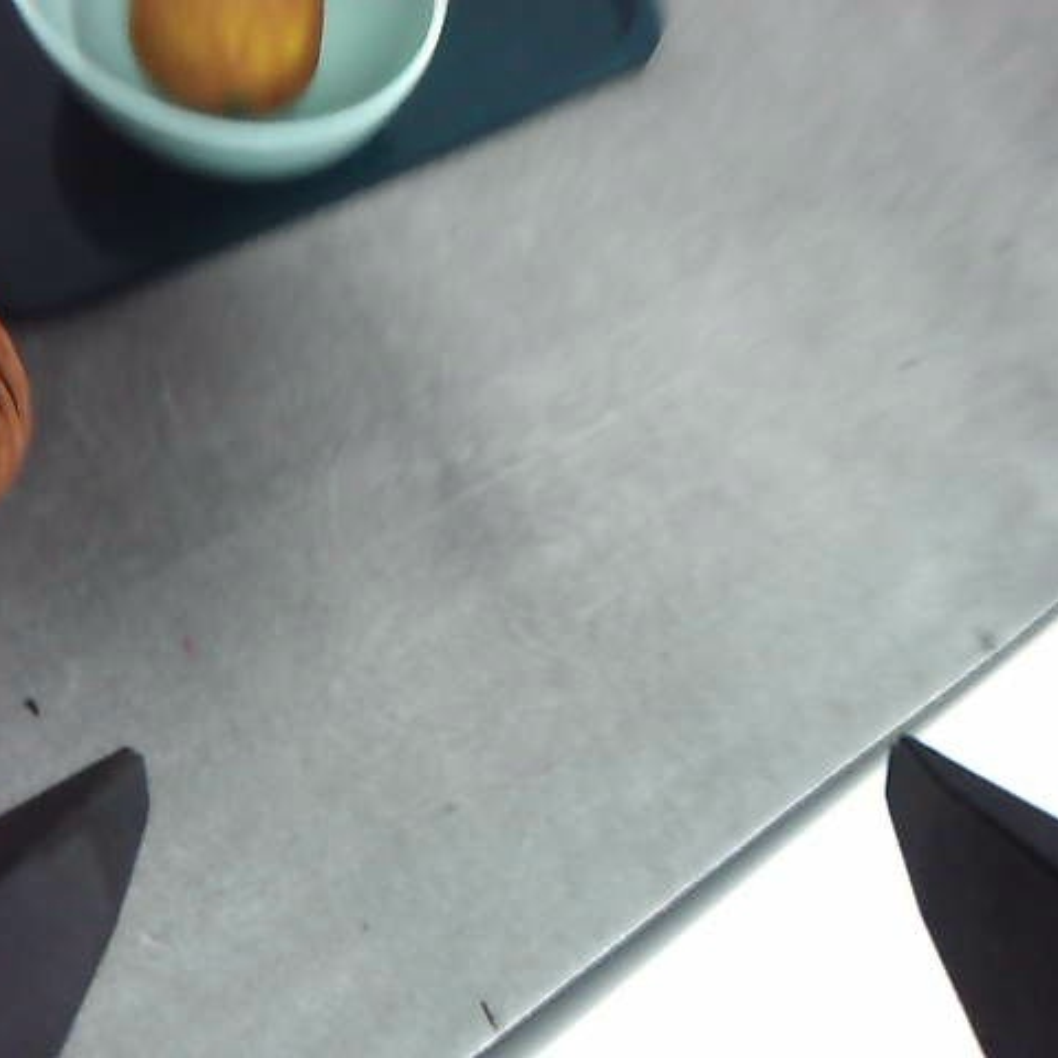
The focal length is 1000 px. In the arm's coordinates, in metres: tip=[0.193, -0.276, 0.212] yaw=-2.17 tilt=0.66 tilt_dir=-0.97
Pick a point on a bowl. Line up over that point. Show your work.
Bowl: pixel (380, 42)
Where the gripper would land: (357, 784)
Gap right in the image ≈ -0.005 m (measured in the arm's xy plane; from this camera angle, the point appears right of the landing spot)
Gap up in the image ≈ 0.225 m
Image right, in the arm's axes = (cos(yaw), sin(yaw)) = (cos(-2.17), sin(-2.17)) = (-0.564, -0.826)
Image up, in the arm's axes = (-sin(yaw), cos(yaw)) = (0.826, -0.564)
Move = gap right × image right + gap up × image up = -0.005 × (-0.564, -0.826) + 0.225 × (0.826, -0.564) = (0.189, -0.123) m
Goal = tip + move = (0.193, -0.276) + (0.189, -0.123) = (0.382, -0.399) m
Length of the move = √(0.189² + (-0.123)²) = 0.225 m
Already lined up (within 0.02 m)? 0.225 ≥ 0.02, so no
